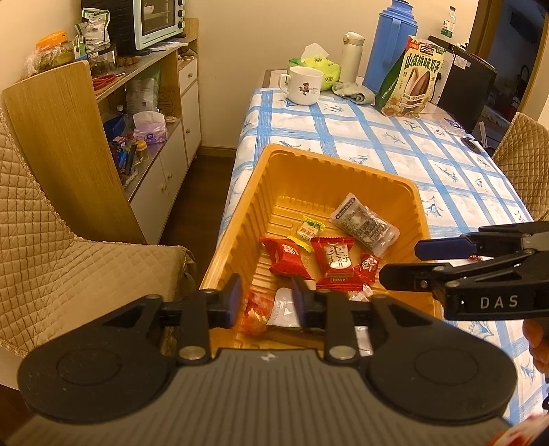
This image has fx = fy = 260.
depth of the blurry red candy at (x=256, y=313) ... 225 mm
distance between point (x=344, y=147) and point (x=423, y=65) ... 390 mm
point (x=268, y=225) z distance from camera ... 318 mm
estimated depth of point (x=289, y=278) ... 272 mm
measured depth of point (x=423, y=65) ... 507 mm
